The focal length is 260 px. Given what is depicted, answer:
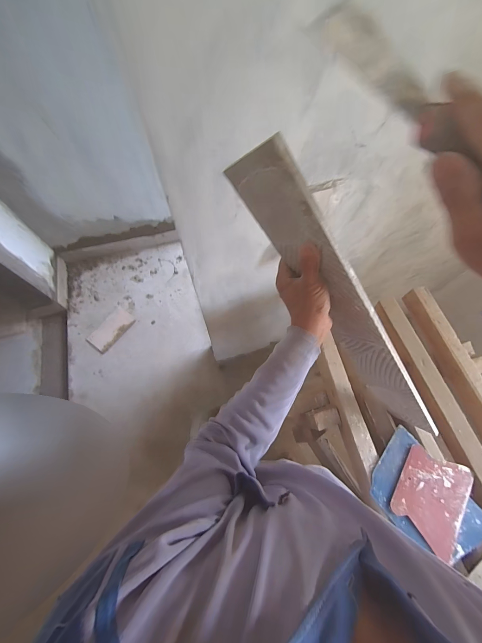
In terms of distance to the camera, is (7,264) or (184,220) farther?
(7,264)

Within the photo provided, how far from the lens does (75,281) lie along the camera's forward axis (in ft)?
5.214

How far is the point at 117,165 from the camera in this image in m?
1.366

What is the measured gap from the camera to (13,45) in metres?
0.858

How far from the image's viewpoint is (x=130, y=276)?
162.4 cm

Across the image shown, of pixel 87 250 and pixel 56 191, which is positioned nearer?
pixel 56 191

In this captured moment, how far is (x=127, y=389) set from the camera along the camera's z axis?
1.369 metres

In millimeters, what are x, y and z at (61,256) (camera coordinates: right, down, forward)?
(-1055, -383, 1536)

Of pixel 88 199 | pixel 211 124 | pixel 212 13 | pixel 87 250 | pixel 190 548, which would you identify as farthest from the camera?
pixel 87 250

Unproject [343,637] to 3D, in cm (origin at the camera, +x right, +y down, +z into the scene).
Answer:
(5.6, 17.5, 14.5)

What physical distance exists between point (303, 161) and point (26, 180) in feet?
4.489

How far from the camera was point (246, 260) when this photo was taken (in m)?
0.614

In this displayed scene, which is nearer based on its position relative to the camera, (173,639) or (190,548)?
(173,639)

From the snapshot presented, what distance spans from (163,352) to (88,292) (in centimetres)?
59.2

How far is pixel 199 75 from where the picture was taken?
0.291 metres

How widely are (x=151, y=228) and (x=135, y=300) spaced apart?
0.478 metres

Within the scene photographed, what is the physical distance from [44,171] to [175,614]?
1.595 m

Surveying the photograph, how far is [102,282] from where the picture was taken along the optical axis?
5.240ft

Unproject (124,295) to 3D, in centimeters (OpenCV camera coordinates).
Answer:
(-69.3, -15.6, 156.1)

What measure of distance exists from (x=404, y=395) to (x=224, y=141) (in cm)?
49.2

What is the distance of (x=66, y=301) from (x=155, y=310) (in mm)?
530

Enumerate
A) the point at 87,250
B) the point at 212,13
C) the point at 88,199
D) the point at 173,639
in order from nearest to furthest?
1. the point at 173,639
2. the point at 212,13
3. the point at 88,199
4. the point at 87,250

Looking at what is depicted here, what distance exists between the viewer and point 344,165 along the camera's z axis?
0.461 m
